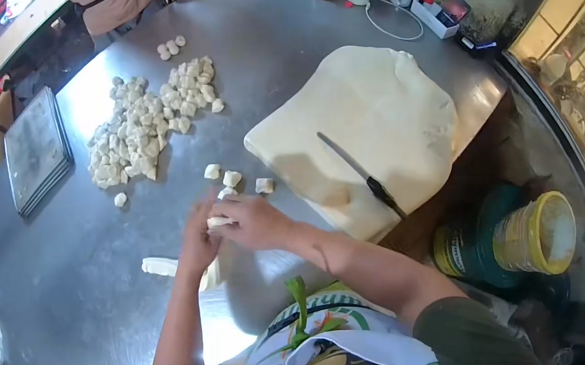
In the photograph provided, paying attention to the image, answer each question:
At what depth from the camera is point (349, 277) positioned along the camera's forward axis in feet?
1.296

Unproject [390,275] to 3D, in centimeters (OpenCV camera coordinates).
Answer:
(14.5, 13.3, 37.0)

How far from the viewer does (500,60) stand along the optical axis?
0.787 metres

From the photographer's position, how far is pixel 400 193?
25.28 inches

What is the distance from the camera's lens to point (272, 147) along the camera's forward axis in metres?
0.682

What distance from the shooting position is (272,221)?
17.08 inches

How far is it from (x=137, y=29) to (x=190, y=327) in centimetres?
110.6

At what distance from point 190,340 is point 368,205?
1.570ft

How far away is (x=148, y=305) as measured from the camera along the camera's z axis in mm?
591

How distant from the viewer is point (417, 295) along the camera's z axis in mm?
358

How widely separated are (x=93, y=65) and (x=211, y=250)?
37.18 inches

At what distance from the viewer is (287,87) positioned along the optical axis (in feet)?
2.591

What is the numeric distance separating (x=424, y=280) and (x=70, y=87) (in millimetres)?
1278

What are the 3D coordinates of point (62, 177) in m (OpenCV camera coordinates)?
(-0.754, -0.020, 0.689)

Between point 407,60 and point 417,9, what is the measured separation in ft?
1.133

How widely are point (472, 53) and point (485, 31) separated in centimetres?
11.7

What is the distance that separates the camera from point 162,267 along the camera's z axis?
0.610 m

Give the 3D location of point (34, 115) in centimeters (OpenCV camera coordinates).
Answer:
(-100.9, -27.7, 72.2)
